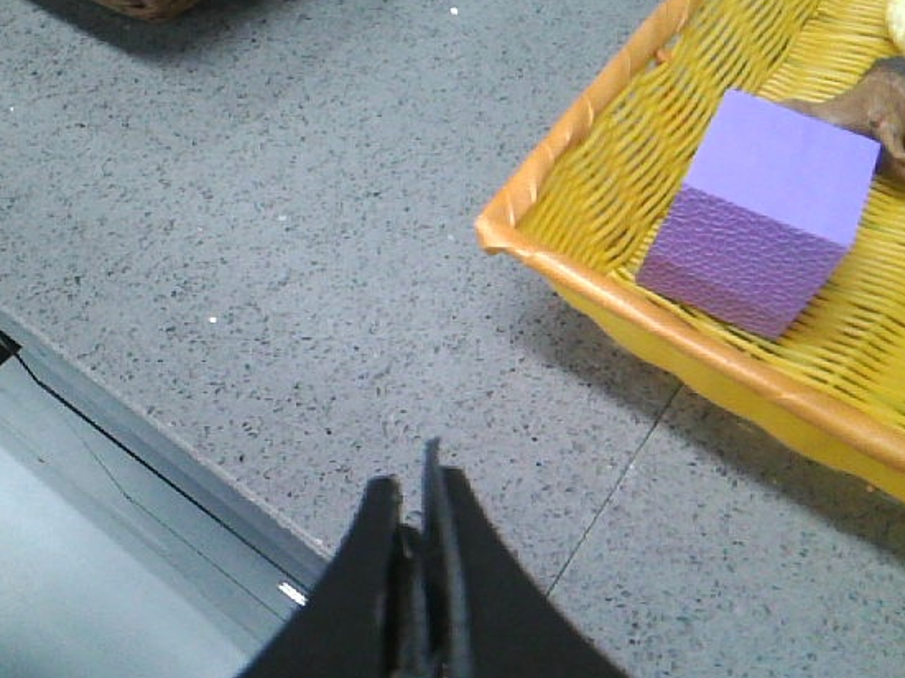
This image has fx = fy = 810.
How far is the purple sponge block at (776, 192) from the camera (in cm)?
29.8
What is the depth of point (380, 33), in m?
0.461
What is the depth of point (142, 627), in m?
1.079
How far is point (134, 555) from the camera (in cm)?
113.3
